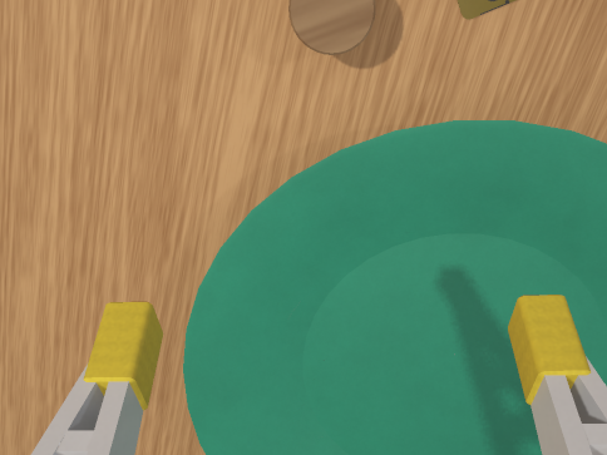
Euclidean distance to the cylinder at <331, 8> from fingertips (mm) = 144
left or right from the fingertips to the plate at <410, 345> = right
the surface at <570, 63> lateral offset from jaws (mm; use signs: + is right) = 97
